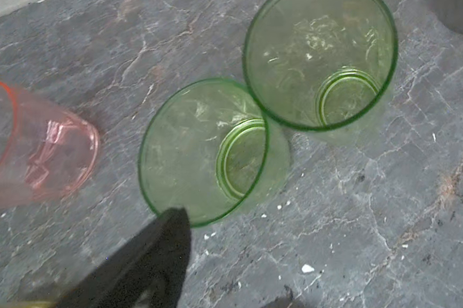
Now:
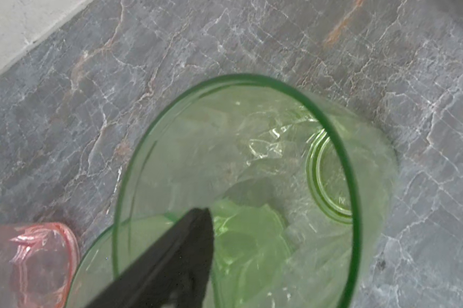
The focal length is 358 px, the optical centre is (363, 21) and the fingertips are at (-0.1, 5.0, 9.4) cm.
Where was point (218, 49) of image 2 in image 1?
[255, 8]
